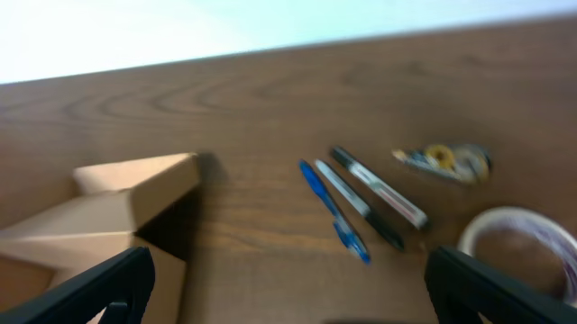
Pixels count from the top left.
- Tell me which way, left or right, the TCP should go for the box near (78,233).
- Left
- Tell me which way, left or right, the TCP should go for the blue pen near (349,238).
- Right
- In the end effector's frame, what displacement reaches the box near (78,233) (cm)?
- Left 19.4 centimetres / down 10.3 centimetres / forward 14.4 centimetres
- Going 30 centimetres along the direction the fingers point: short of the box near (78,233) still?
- No
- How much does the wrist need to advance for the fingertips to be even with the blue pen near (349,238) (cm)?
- 16.9 centimetres
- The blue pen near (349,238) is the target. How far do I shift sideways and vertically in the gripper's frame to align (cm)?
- Right 6.4 centimetres / down 12.7 centimetres
